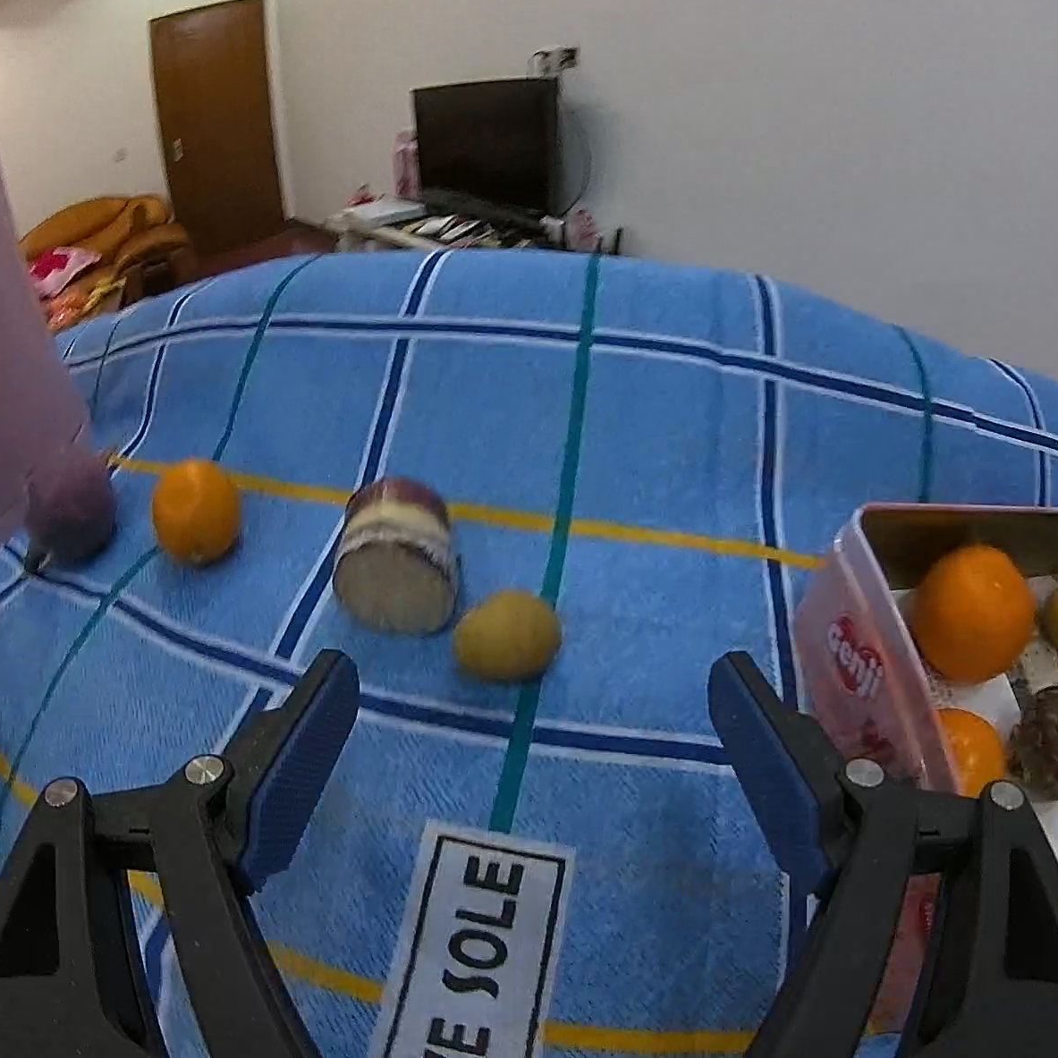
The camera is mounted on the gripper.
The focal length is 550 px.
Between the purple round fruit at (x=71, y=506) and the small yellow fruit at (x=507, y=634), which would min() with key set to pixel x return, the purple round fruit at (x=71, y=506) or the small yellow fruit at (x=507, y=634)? the purple round fruit
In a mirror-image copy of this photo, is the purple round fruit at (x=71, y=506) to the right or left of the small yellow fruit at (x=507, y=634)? right
